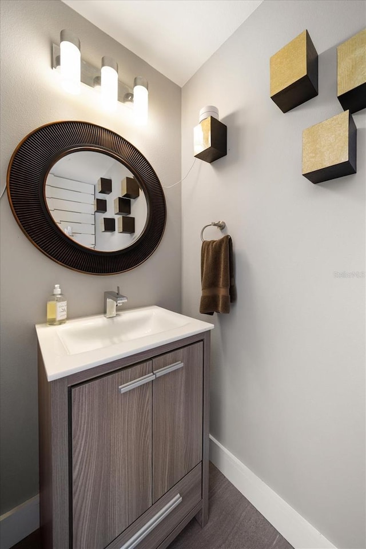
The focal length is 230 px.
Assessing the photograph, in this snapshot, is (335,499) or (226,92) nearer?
(335,499)

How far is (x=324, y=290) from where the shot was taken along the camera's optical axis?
0.91 metres

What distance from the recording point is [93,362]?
0.69 metres

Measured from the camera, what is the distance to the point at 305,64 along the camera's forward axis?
83 centimetres

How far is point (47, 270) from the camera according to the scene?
1096mm

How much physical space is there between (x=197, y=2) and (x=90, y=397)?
1796 millimetres

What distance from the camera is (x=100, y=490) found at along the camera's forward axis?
745 millimetres

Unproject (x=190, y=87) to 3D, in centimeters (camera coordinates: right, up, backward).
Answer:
(5, 127, -155)

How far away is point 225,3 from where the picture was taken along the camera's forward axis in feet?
3.63

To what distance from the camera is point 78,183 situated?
117 centimetres

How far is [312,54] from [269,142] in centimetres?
31

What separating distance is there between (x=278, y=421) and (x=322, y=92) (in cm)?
141

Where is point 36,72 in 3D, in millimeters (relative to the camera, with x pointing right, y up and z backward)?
(-671, 922, -1040)

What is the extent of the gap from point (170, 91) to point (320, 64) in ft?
3.33

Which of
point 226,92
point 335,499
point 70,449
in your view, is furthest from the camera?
point 226,92

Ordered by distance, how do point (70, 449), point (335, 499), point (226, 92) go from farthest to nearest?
point (226, 92), point (335, 499), point (70, 449)

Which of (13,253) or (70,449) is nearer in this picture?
(70,449)

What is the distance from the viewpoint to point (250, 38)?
1.15m

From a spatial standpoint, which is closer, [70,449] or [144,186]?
[70,449]

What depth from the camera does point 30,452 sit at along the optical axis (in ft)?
3.48

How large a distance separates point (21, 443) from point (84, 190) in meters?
1.24

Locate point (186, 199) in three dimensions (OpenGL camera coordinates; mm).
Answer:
(26, 524, -1597)

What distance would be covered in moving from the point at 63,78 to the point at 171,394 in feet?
4.90
